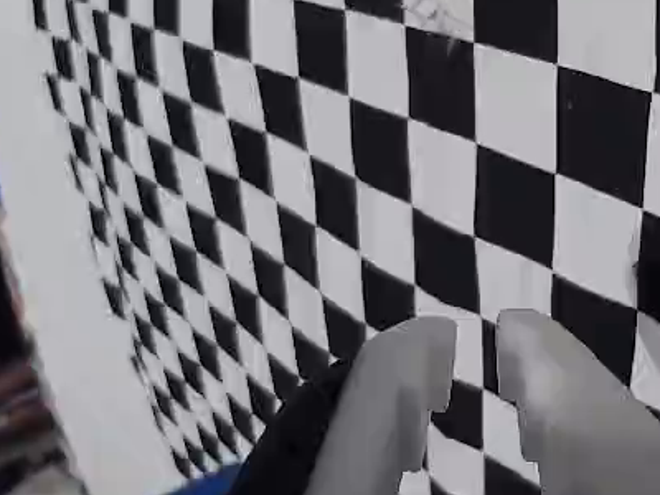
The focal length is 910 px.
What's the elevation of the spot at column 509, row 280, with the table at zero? 0.0 in
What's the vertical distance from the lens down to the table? 4.5 in
